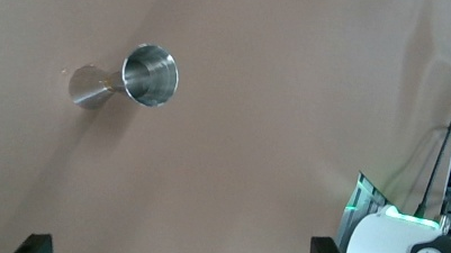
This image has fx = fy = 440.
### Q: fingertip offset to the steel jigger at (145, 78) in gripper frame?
43 mm left; 46 mm up; 197 mm forward

